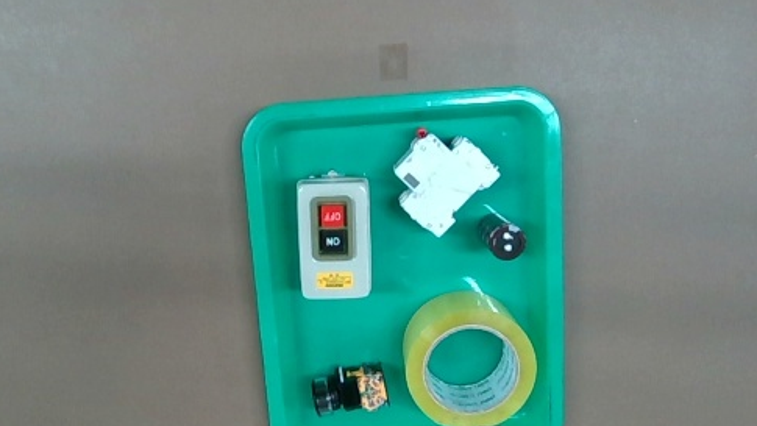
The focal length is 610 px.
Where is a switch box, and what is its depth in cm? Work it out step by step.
Location: (331, 205)
Edge pixels: (332, 175), (336, 298)
Apparent size = √((336 − 332)² + (298 − 175)²) = 123 px
Real size ≈ 10.1 cm
Depth = focal length × real size / apparent size = 610 × 10.1 / 123 = 50.1 cm
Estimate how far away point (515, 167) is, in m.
0.524
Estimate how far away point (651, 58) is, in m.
0.508
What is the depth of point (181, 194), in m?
0.536
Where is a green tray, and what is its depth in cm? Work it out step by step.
Location: (350, 136)
Edge pixels: (256, 290), (562, 268)
Apparent size = √((562 − 256)² + (290 − 268)²) = 307 px
Real size ≈ 26.1 cm
Depth = focal length × real size / apparent size = 610 × 26.1 / 307 = 51.9 cm
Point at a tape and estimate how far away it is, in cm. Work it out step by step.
Location: (484, 401)
Edge pixels: (406, 366), (533, 353)
Apparent size = √((533 − 406)² + (366 − 353)²) = 128 px
Real size ≈ 10.7 cm
Depth = focal length × real size / apparent size = 610 × 10.7 / 128 = 51.0 cm
